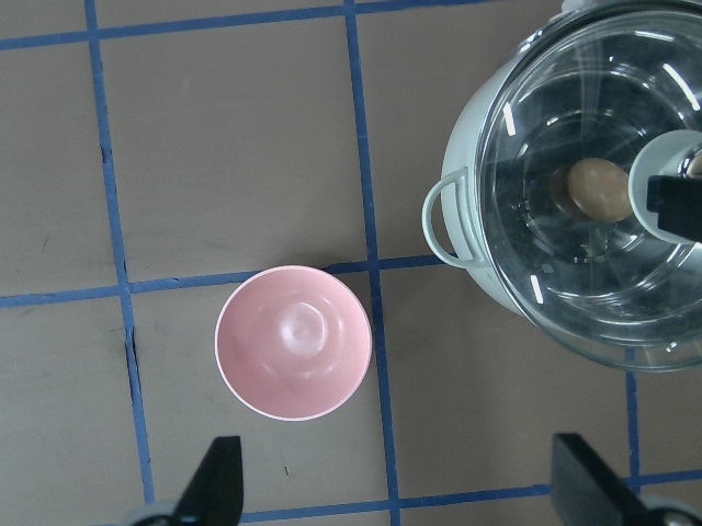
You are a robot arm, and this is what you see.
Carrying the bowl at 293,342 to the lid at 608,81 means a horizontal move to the right in the frame.
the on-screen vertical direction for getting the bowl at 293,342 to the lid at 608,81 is up
